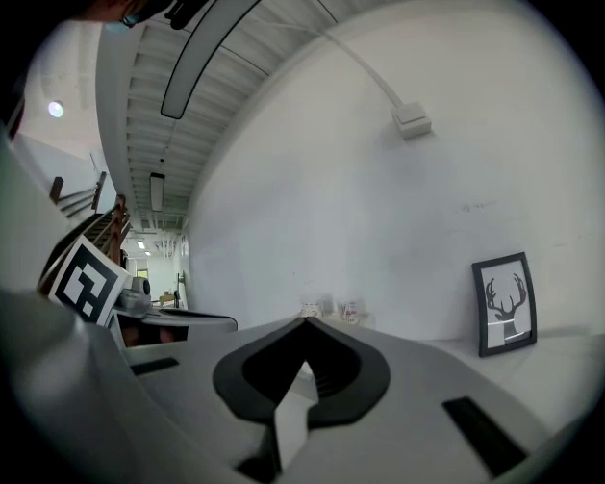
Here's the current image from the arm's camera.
Query: Who is nearer to the camera, the spot at pixel (392, 129) or the spot at pixel (282, 279)?
Result: spot at pixel (392, 129)
Query: The spot at pixel (348, 165) is how far from the camera? Report lengths in m. Just the number.
Result: 0.412
Query: Which is nearest the camera out of the spot at pixel (422, 209) and the spot at pixel (185, 259)?
Result: spot at pixel (422, 209)
Query: Could you work out the distance between the spot at pixel (392, 129) and the spot at pixel (185, 259)? Report lengths in m. Just the number.
Result: 3.324
Query: Can you see whether the spot at pixel (257, 248) or the spot at pixel (179, 267) is farther from the camera?
Result: spot at pixel (179, 267)
Query: Could you tell me how far apart the spot at pixel (348, 165) and the spot at pixel (422, 209) really are? Report lengths in m. Just the number.
Result: 0.249
